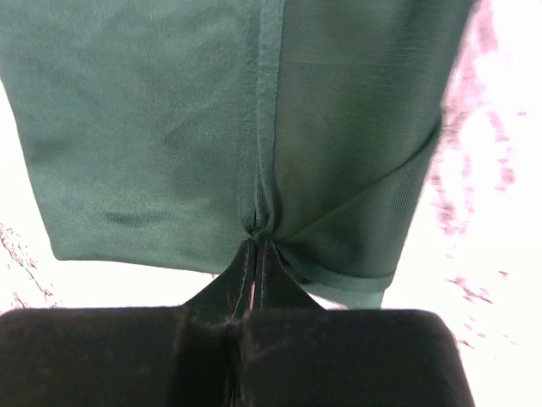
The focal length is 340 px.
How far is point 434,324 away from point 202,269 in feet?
0.476

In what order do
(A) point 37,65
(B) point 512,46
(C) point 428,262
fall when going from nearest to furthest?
(B) point 512,46 → (A) point 37,65 → (C) point 428,262

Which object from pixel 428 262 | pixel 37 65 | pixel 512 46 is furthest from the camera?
pixel 428 262

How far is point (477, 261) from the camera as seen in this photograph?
0.152m

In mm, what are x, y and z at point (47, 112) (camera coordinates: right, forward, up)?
(-95, 143, 39)

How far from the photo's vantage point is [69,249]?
0.569 feet

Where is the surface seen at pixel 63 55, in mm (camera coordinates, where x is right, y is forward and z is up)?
(-81, 131, 58)

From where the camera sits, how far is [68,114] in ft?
0.467

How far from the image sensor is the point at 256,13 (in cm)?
11.6

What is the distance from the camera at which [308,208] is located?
14.4 centimetres

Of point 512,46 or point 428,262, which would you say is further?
point 428,262

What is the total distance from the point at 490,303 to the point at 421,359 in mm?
164

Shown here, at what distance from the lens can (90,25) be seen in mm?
125

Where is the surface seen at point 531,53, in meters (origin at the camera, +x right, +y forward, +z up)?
(0.089, 0.113, 0.051)

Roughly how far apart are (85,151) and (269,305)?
0.116 metres

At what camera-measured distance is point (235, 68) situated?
125mm

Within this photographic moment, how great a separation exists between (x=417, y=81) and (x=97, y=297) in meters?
0.197

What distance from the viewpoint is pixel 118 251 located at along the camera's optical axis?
16.9 cm

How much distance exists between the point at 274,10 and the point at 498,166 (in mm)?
104

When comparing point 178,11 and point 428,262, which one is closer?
point 178,11

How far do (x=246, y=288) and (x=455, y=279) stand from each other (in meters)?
0.115

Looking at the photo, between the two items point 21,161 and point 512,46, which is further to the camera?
point 21,161

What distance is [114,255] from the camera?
17.1 centimetres
